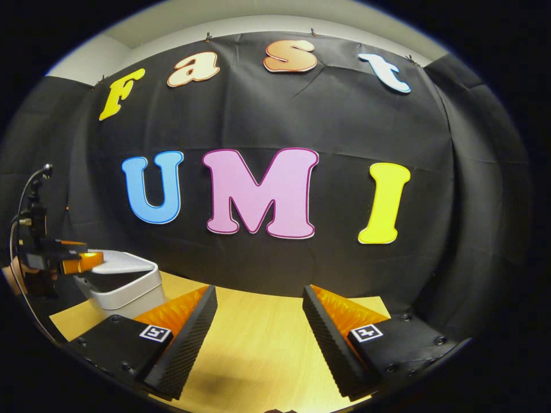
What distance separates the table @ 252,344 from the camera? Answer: 0.368 m
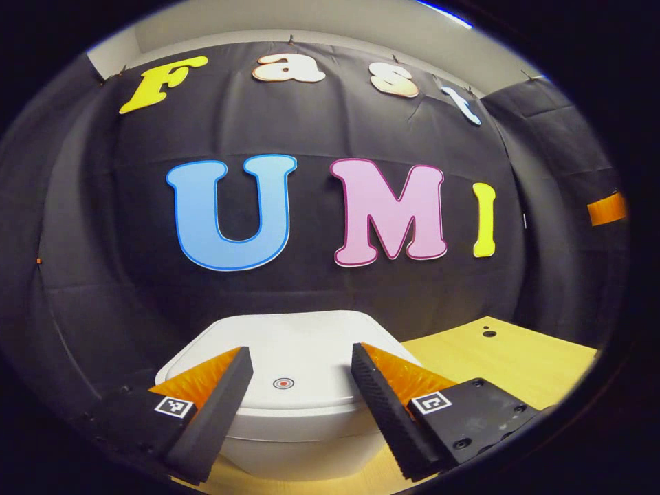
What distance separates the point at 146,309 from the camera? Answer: 0.441 m
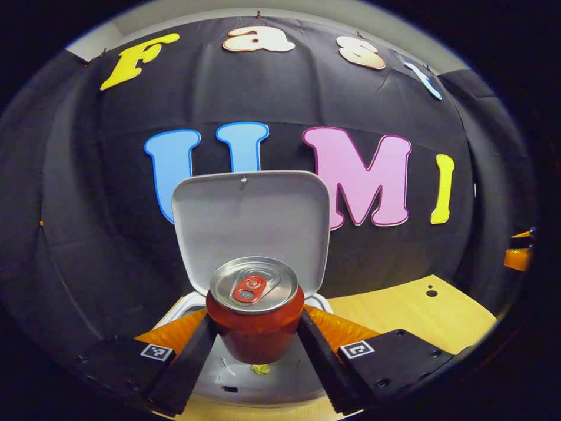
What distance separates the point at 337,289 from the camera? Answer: 0.590 m
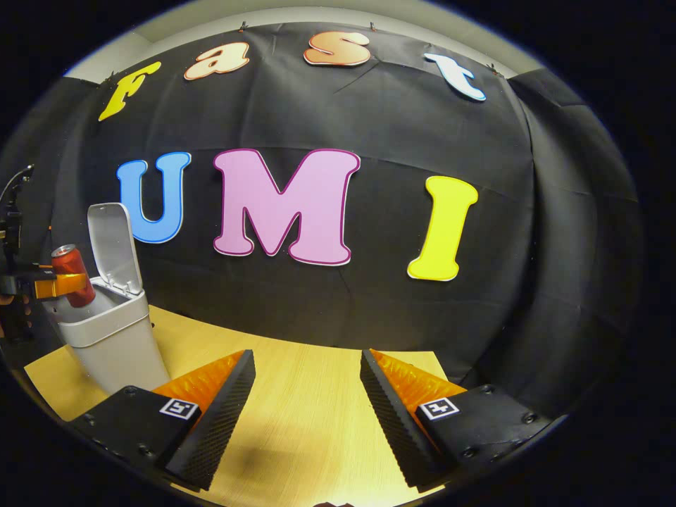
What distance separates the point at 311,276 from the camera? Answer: 0.542 m
